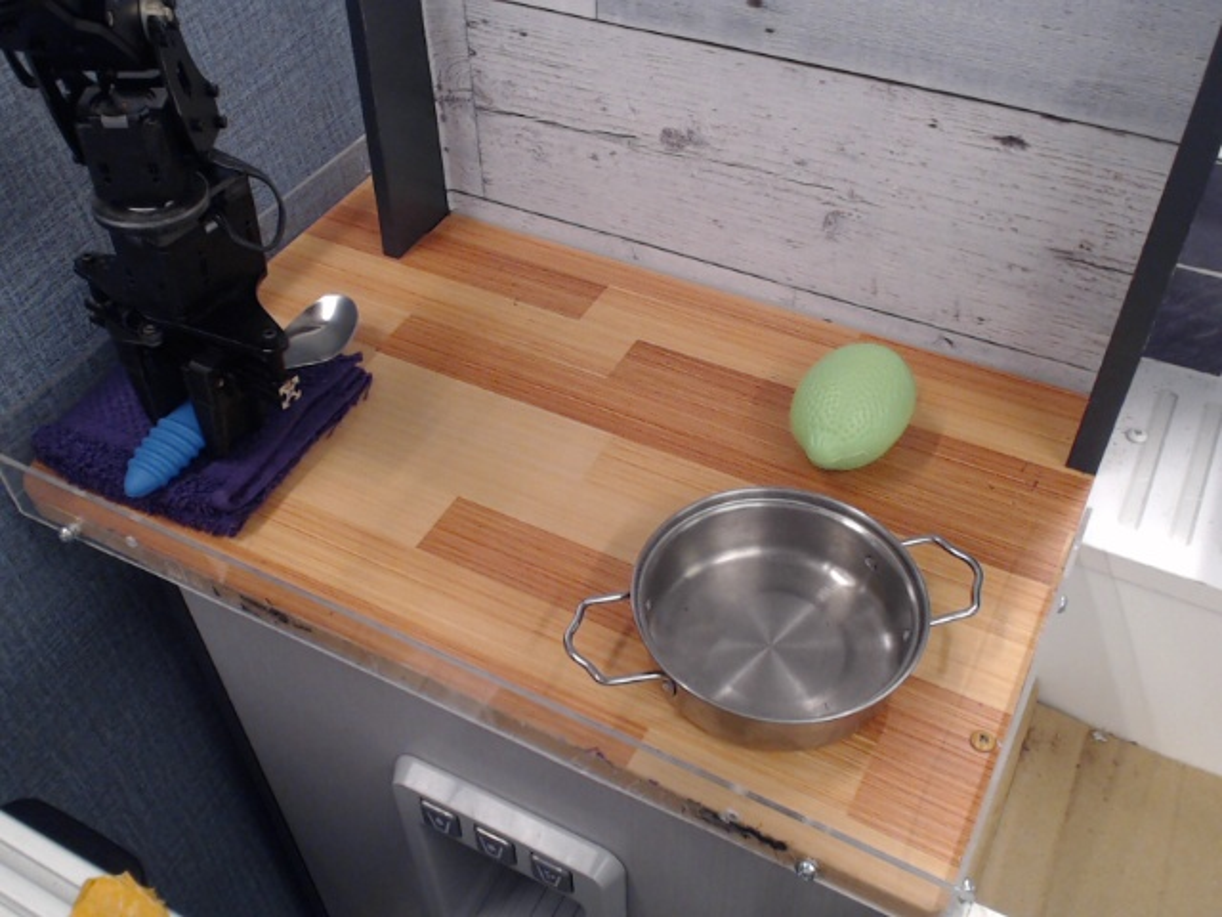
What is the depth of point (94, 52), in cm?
33.6
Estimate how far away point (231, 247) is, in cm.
42.9
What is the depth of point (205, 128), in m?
0.397
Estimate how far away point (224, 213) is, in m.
0.419
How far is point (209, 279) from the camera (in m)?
0.425
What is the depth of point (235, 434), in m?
0.449
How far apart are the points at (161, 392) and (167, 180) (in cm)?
10.8
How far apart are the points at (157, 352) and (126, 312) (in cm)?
1.9
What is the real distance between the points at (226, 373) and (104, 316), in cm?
7.2
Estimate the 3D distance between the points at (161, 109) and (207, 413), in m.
0.118
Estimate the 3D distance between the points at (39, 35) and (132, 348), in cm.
15.1
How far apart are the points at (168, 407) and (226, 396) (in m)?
0.056
